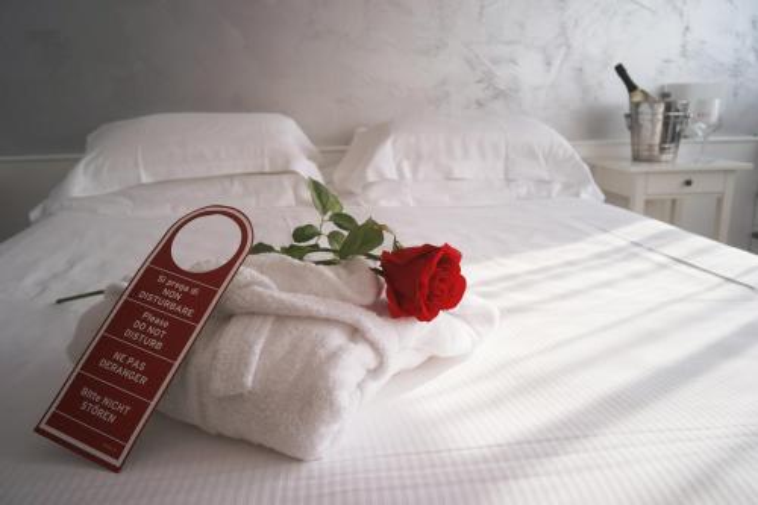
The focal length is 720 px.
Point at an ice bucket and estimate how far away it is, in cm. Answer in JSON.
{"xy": [657, 129], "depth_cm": 219.6}
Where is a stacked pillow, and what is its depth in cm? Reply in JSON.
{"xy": [190, 150], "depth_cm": 180.8}
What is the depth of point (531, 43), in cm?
225.8
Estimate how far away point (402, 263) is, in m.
0.92
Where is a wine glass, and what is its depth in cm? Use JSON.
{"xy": [705, 122], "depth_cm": 224.6}
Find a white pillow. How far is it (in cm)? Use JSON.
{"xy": [190, 197], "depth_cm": 177.9}
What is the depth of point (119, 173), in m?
1.77
